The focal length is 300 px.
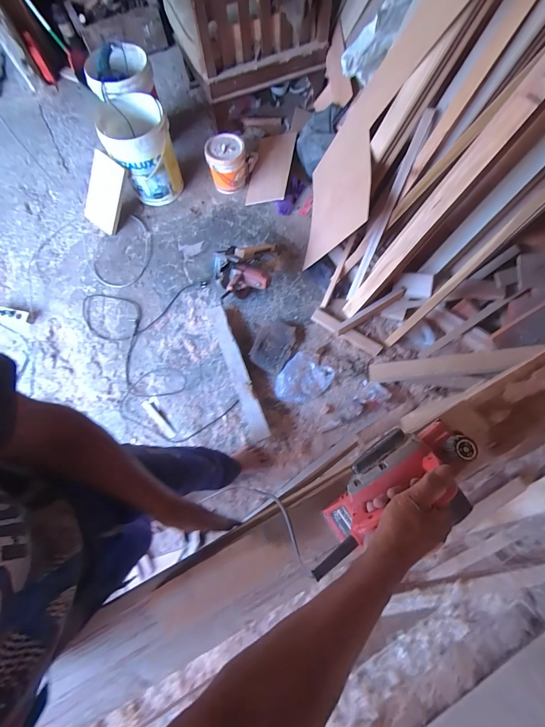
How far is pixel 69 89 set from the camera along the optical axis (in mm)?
1801

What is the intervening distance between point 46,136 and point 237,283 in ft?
5.116

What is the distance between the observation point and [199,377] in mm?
1323

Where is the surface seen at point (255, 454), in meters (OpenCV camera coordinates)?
(-0.070, 0.372, 1.224)

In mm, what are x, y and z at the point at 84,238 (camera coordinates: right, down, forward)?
(-957, -635, 1524)

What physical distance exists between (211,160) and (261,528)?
1662 millimetres

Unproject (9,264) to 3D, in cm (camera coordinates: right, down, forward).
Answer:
(-133.3, -50.0, 151.4)

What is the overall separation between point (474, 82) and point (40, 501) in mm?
1537

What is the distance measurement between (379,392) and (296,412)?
36.1cm

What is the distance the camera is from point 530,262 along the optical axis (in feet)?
3.443

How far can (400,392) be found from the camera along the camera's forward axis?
1256 mm

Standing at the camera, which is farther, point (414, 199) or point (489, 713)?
point (414, 199)

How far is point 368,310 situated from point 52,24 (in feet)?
8.152

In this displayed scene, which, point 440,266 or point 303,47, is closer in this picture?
point 440,266

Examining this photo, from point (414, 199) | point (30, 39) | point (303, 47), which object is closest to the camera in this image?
point (414, 199)

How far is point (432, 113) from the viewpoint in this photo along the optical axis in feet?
3.476

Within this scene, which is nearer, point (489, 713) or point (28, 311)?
point (489, 713)

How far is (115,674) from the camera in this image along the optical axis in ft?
1.561

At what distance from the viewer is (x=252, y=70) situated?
1.504 m

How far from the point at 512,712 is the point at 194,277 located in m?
1.600

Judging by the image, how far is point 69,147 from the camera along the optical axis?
1.742 meters

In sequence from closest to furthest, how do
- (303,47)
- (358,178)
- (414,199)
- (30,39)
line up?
(414,199) < (358,178) < (303,47) < (30,39)

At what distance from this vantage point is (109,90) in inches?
52.60
